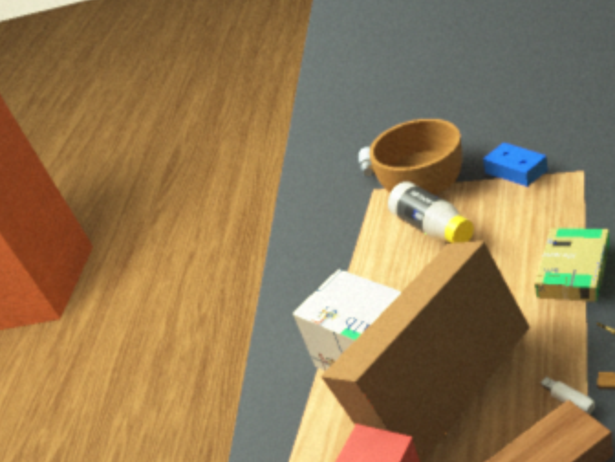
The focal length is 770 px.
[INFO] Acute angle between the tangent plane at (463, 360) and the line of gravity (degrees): 21
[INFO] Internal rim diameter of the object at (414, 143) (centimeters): 10
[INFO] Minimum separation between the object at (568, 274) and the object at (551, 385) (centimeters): 11
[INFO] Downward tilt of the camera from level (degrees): 34
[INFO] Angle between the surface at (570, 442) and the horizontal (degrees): 0
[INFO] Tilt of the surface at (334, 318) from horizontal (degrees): 1
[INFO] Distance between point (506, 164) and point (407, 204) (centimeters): 13
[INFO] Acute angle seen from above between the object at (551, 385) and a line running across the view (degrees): 51
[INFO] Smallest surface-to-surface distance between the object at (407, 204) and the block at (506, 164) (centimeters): 9
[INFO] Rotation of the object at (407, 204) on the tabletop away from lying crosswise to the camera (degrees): 57
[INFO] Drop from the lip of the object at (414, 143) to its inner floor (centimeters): 4
